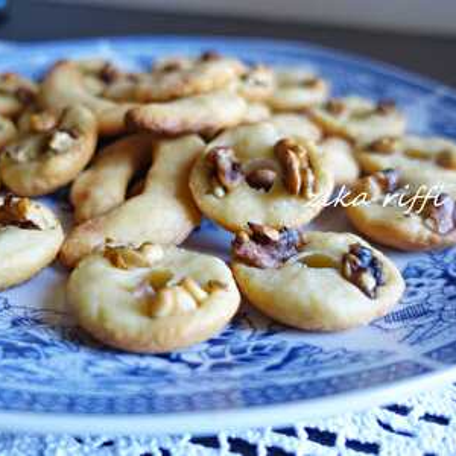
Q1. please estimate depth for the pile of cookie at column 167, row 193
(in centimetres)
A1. 33.4 centimetres

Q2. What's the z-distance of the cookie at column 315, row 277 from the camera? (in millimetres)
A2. 302 millimetres

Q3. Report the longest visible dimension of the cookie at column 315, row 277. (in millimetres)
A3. 47 millimetres

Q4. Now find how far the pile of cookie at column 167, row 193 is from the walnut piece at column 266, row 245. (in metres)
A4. 0.039 metres

